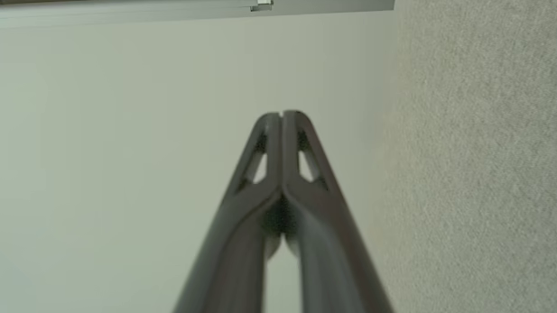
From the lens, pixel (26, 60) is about 717 mm away.
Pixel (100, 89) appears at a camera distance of 773 mm.
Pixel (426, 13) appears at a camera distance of 314 mm.
